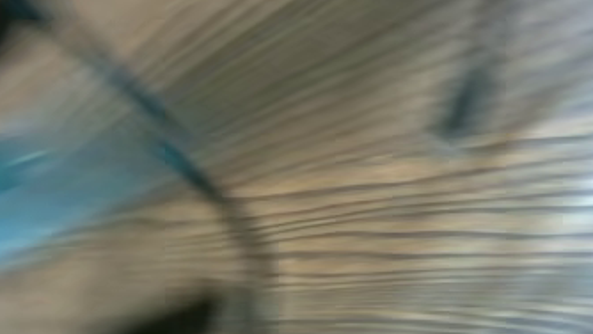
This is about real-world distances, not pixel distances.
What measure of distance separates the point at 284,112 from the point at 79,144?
205mm

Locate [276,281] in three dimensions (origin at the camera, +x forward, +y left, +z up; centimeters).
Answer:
(30.1, 1.1, -6.1)

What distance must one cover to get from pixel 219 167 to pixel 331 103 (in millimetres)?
84

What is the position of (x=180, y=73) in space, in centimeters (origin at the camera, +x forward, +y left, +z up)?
(36.5, 7.3, 5.8)

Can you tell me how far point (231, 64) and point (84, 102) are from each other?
15.9 centimetres

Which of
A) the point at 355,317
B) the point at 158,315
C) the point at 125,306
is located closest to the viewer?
the point at 355,317

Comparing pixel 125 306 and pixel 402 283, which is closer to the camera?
pixel 402 283

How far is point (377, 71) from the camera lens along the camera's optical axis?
27.3 cm

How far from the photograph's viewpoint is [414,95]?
0.853 ft

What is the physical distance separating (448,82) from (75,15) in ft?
1.05

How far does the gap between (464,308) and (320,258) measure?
0.250ft

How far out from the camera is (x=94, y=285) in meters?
0.41

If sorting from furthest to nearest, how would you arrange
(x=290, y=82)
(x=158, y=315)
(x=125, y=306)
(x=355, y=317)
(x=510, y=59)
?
(x=125, y=306) > (x=158, y=315) > (x=290, y=82) > (x=355, y=317) > (x=510, y=59)

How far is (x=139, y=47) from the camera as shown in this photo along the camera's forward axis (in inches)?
15.55

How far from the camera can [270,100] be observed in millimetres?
314

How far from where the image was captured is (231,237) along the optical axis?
0.32 meters

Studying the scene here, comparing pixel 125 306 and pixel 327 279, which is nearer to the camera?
pixel 327 279

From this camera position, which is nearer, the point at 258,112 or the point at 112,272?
the point at 258,112

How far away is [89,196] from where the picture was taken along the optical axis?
1.383 feet

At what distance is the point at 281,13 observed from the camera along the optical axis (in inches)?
12.40

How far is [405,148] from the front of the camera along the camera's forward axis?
10.26 inches

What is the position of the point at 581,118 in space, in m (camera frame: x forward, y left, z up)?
(0.216, -0.104, 0.017)

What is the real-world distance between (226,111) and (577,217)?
196 mm
